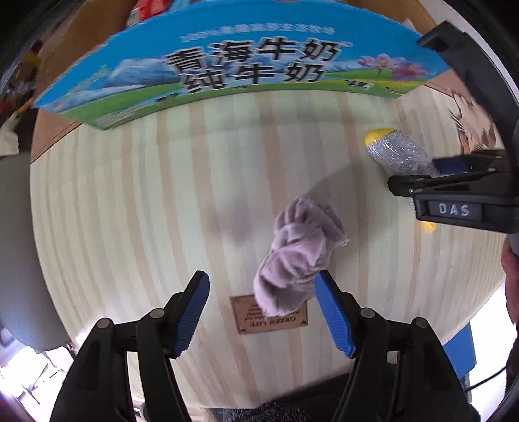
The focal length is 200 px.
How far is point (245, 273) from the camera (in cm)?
17.3
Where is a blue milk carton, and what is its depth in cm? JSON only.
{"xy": [247, 61], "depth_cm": 9.5}
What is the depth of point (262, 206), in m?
0.167
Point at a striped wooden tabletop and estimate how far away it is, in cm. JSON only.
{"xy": [136, 201], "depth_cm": 16.3}
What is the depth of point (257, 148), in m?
0.161
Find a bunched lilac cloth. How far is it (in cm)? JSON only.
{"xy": [300, 256], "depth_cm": 14.8}
